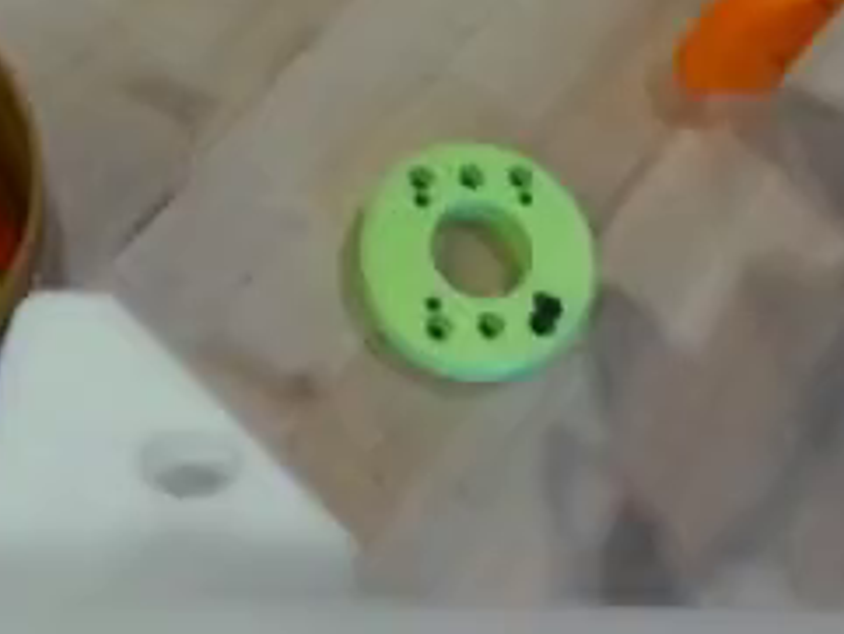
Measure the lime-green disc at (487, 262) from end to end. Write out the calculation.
Physical span ~ 9.0 cm
Edge pixels: (351, 262), (593, 262)
Span in the image = 593 - 351 = 242 px
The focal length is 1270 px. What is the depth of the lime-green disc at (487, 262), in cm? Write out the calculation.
Distance from the camera = focal length * physical span / span in the image = 1270 * 9.0 / 242 = 47.2 cm
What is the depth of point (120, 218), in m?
0.477
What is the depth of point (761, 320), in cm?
49.1
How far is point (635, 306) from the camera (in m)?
0.487
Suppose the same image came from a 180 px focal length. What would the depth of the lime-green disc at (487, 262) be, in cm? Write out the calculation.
Distance from the camera = focal length * physical span / span in the image = 180 * 9.0 / 242 = 6.7 cm
